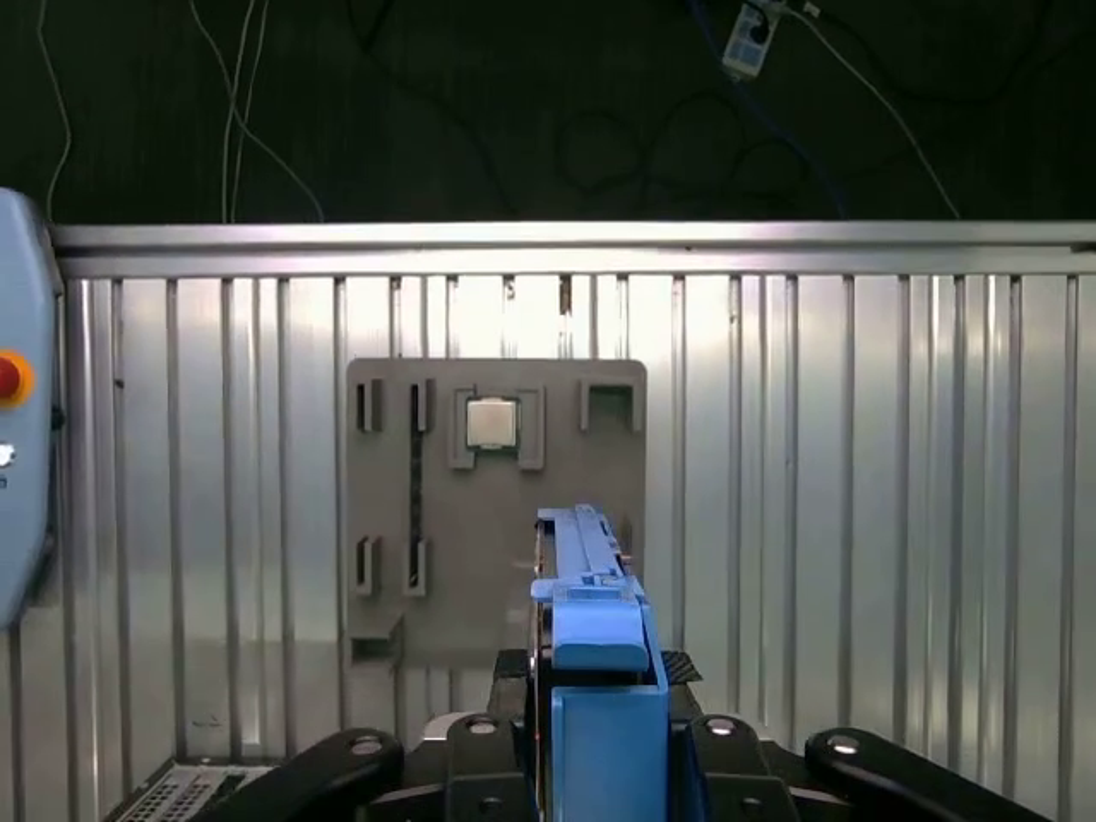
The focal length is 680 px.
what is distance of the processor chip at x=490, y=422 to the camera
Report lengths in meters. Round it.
0.46
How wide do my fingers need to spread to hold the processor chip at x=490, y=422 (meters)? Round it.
0.03
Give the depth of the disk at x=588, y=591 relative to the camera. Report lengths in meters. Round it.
0.14
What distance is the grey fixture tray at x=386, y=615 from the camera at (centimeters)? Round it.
47
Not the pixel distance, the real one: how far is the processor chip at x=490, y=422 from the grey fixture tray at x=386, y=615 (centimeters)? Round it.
15
